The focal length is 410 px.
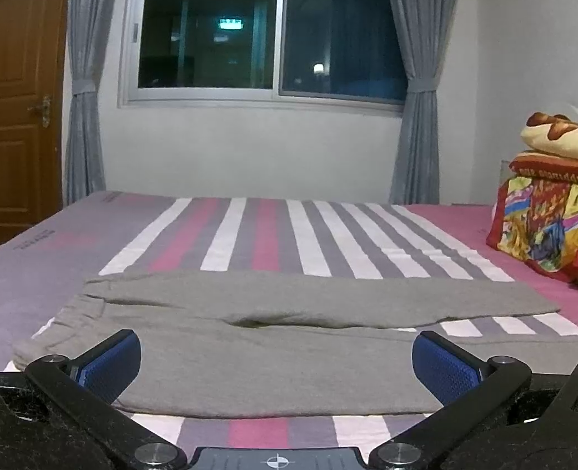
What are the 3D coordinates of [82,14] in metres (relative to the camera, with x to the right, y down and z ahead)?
(-1.049, -1.126, 1.715)

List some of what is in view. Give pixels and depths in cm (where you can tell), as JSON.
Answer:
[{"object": "window", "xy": [266, 15]}, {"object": "wooden door", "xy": [11, 93], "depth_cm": 185.2}, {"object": "grey pants", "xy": [279, 350], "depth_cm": 53.6}, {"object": "striped sheet", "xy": [279, 233], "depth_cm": 110.5}]

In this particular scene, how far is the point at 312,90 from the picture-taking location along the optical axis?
220.3 cm

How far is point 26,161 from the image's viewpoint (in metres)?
1.95

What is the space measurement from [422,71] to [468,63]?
0.35 metres

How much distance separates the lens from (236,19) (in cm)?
206.0

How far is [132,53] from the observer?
1.99m

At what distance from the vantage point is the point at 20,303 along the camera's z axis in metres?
0.58

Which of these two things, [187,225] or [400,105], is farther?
[400,105]

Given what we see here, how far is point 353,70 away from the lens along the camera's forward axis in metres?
2.19

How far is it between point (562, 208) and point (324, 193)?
58.36 inches

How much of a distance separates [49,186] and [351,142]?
1.69 meters

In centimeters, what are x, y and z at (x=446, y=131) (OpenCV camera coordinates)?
(91.8, -59.5, 225.5)

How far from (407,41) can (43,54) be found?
201.1 cm

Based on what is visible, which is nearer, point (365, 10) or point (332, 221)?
point (332, 221)

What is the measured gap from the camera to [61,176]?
2.00 meters

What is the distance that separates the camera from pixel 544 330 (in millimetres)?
603
